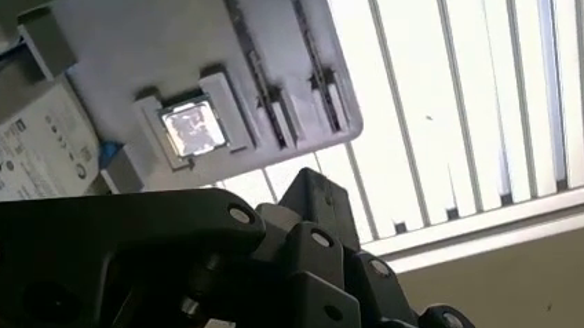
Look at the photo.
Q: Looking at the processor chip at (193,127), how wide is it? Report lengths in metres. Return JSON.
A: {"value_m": 0.034}
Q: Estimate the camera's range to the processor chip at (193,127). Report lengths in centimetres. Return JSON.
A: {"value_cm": 35.4}
